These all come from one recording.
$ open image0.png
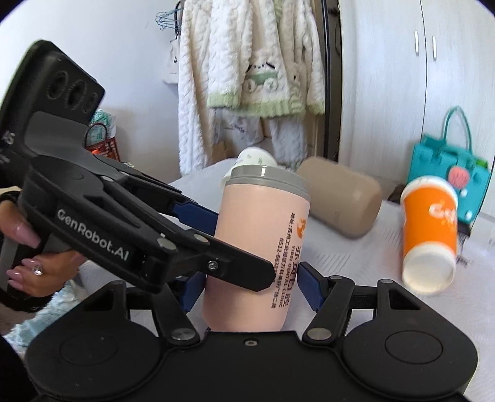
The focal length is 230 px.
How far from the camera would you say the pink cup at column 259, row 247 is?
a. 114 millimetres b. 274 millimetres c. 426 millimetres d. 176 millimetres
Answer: a
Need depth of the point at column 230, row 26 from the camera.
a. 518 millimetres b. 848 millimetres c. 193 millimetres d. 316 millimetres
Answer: a
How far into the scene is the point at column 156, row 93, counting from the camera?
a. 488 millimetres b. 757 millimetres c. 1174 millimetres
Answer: c
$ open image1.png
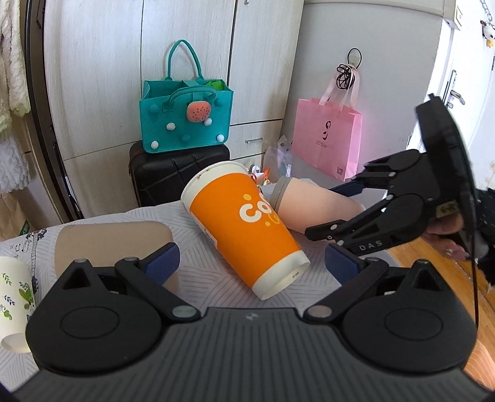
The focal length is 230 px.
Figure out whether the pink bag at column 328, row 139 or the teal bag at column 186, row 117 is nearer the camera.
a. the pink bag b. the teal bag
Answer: b
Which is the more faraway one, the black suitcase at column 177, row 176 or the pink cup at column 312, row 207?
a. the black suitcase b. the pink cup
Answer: a
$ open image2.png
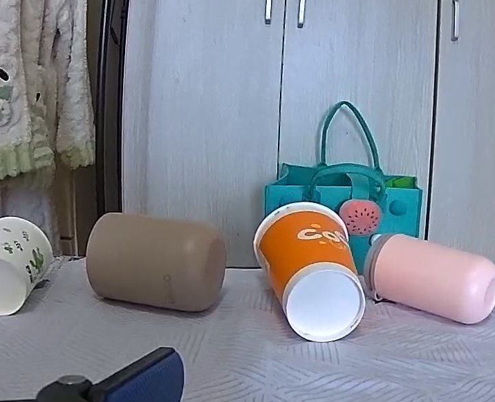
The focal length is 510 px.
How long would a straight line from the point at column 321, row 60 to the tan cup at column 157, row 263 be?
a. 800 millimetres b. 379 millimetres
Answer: a
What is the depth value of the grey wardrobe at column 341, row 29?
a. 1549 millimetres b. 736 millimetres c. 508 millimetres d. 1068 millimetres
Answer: d
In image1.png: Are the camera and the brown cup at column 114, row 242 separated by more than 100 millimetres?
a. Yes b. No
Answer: a
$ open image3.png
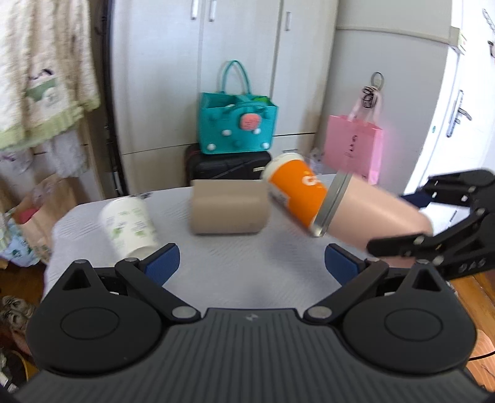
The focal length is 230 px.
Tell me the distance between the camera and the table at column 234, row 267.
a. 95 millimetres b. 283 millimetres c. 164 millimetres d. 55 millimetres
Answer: b
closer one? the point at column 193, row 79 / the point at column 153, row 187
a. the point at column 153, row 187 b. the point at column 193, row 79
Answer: b
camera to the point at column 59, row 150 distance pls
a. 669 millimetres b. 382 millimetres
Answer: a
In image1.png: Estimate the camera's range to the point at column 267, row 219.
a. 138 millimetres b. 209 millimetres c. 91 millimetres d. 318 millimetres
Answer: b
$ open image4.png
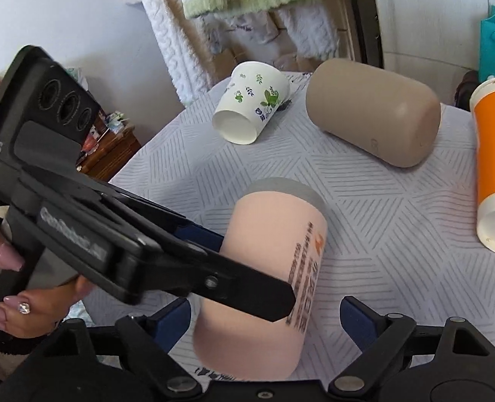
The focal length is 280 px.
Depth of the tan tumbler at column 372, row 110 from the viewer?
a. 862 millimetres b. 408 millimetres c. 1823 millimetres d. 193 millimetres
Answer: d
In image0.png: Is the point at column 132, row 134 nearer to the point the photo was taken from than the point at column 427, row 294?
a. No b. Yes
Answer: a
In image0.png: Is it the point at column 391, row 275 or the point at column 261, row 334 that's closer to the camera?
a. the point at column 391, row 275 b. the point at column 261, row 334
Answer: b
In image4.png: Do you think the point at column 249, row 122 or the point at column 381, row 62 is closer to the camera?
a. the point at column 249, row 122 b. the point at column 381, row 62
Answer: a
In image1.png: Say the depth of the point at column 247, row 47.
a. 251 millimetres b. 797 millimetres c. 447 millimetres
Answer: b
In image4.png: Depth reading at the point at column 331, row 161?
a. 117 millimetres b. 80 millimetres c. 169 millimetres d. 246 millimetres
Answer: d
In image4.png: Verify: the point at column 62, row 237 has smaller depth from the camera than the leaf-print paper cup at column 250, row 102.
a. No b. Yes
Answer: b
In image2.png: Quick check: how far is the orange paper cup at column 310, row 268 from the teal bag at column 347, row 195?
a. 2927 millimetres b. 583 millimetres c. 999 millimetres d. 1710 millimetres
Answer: b
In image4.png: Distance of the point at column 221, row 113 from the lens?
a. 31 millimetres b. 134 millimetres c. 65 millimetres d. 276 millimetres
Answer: d
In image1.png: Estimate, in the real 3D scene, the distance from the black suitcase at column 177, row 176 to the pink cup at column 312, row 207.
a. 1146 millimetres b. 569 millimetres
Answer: b
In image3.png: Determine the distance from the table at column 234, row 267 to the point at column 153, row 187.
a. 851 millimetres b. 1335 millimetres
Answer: a
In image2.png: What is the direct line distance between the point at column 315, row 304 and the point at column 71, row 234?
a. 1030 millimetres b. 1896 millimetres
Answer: a
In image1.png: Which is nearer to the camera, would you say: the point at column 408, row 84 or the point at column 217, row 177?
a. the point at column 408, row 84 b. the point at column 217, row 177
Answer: b
